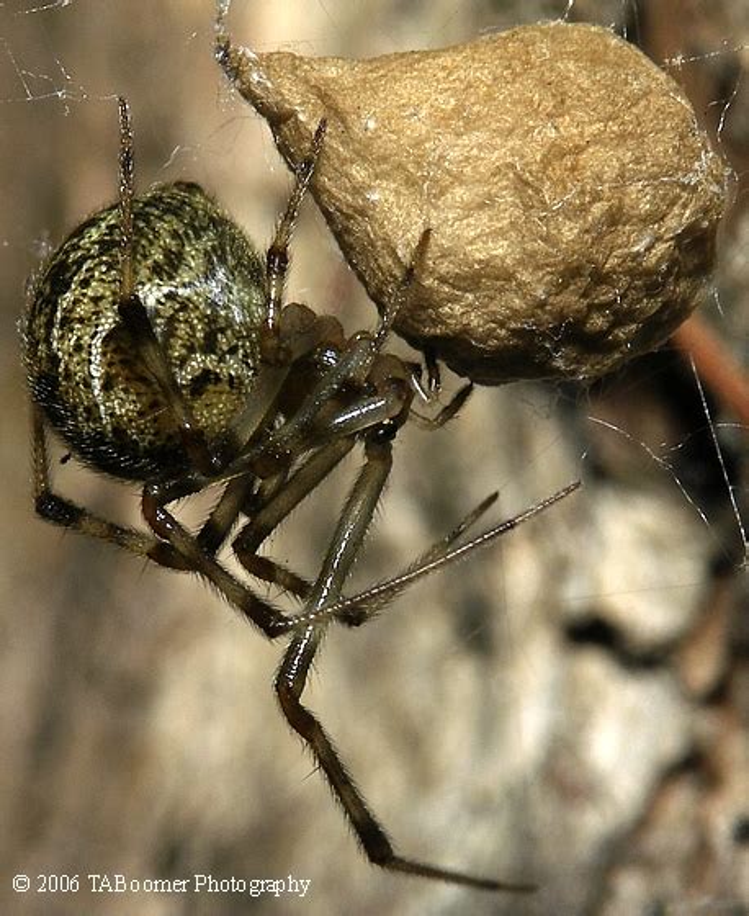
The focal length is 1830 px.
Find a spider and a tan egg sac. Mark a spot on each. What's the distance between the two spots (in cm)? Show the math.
Spider: pixel (231, 419), depth ~ 3.3 cm
Tan egg sac: pixel (507, 190), depth ~ 2.9 cm
Difference in the image plane ~ 0.6 cm
Depth difference = 3.3 - 2.9 = 0.4 cm
Total distance = sqrt(difference in the image plane**2 + depth difference**2) = sqrt(0.6**2 + 0.4**2) = 0.7 cm
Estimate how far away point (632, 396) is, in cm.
4.4
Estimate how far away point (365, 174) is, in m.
0.03
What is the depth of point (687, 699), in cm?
4.5
